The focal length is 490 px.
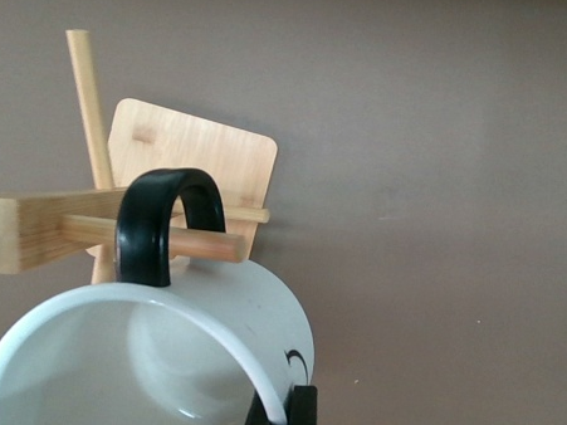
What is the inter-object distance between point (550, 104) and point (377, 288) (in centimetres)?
26.3

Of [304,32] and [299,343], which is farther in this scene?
[304,32]

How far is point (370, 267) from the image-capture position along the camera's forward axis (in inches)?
19.84

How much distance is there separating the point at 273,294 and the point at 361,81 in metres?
0.355

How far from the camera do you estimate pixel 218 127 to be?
19.23 inches

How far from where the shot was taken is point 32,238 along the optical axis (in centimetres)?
17.6

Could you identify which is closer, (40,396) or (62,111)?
(40,396)

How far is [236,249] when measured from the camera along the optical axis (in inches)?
6.73

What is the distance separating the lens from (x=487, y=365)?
510 millimetres

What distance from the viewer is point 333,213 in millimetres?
500

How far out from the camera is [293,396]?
14.9 cm

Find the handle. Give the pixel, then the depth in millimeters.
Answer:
(166,223), 152 millimeters

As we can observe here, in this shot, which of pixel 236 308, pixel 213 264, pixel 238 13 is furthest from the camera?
pixel 238 13

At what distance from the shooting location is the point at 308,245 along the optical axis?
502 millimetres

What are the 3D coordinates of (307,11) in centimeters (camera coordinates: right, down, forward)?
(2.4, -19.8, 48.8)

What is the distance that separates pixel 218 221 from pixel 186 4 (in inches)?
14.59

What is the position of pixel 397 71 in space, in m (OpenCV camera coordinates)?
(0.116, -0.143, 0.491)

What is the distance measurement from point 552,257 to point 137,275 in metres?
0.486
